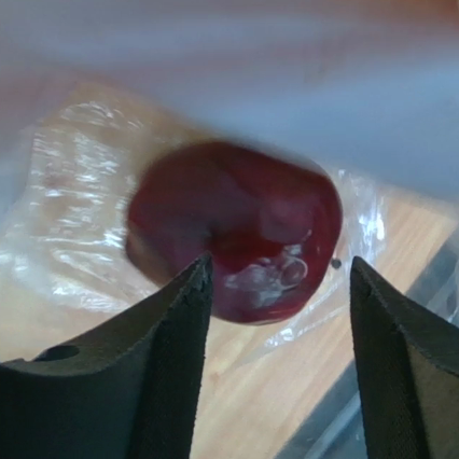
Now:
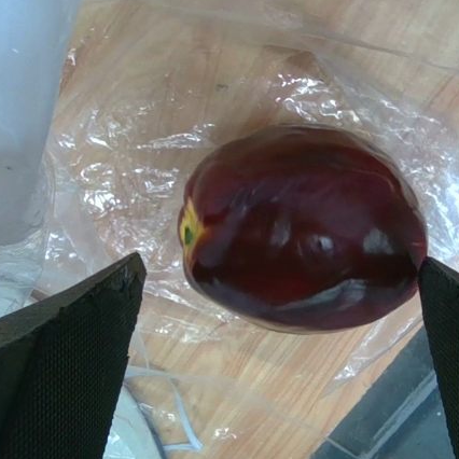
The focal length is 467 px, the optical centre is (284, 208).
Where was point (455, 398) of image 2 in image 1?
on the gripper
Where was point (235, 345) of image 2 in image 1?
hidden
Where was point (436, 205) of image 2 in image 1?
hidden
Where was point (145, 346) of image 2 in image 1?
hidden
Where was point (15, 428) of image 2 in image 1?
on the gripper
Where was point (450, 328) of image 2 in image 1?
on the gripper
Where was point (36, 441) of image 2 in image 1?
on the gripper
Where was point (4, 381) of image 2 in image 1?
on the gripper
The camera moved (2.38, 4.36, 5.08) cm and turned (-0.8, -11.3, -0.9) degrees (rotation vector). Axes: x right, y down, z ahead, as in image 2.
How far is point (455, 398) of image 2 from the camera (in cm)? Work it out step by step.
In image 1: it moves with the camera, so can't triangulate
Depth ≈ 11.7 cm
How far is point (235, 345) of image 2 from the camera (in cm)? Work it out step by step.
In image 1: hidden, so can't triangulate
Depth ≈ 23.5 cm
